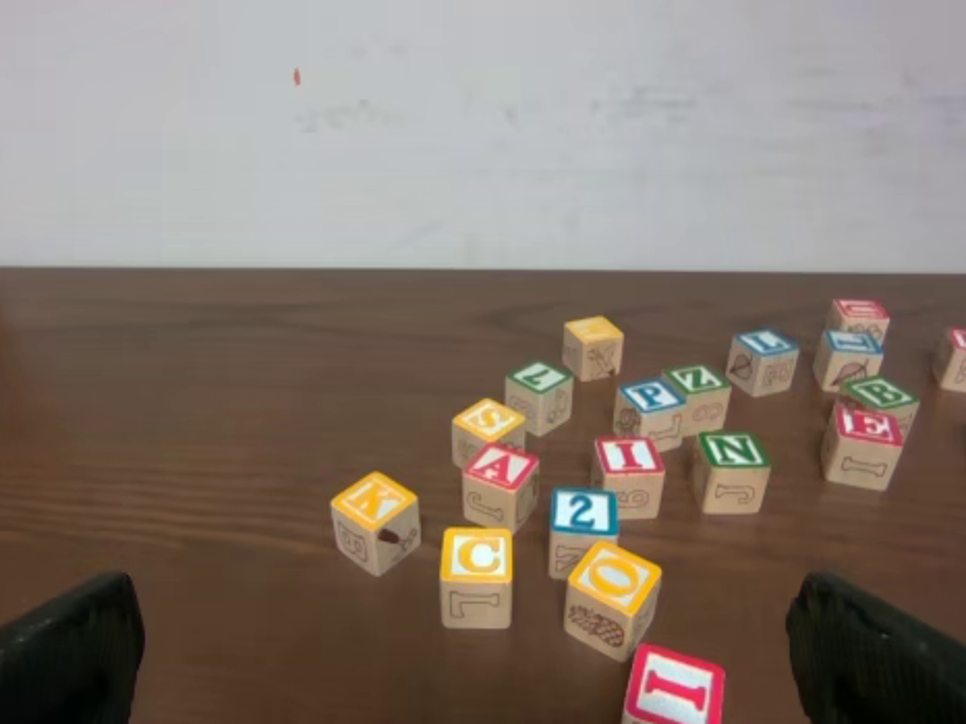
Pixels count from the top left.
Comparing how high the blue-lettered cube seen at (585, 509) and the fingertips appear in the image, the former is higher.
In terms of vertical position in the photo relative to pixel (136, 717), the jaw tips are further up.
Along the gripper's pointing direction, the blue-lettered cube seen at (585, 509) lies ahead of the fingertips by 175 millimetres.
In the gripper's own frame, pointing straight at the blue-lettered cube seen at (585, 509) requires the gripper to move down.
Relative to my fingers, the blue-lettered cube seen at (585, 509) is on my right.
